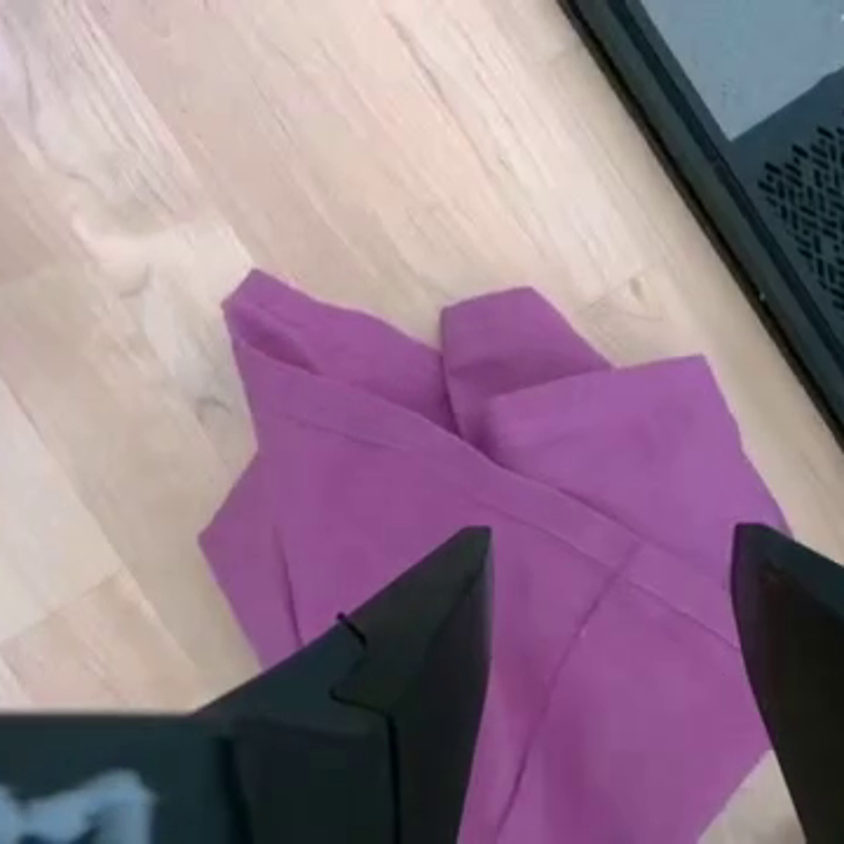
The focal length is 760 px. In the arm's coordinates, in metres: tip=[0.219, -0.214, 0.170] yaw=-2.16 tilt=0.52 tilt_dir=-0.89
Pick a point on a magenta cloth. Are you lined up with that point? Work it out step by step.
Magenta cloth: at (495, 432)
Going straight down, the gripper lands at: (486, 541)
Gap right in the picture ≈ -0.001 m
Gap up in the picture ≈ 0.036 m
Picture right, in the arm's axes = (cos(yaw), sin(yaw)) = (cos(-2.16), sin(-2.16)) = (-0.556, -0.831)
Picture up, in the arm's axes = (-sin(yaw), cos(yaw)) = (0.831, -0.556)
Move = gap right · picture right + gap up · picture up = -0.001 · (-0.556, -0.831) + 0.036 · (0.831, -0.556) = (0.030, -0.019) m
New position = tip + move = (0.219, -0.214) + (0.030, -0.019) = (0.249, -0.233) m
Length of the move = √(0.030² + (-0.019)²) = 0.036 m
Lined up (within 0.02 m)? 0.036 ≥ 0.02, so no
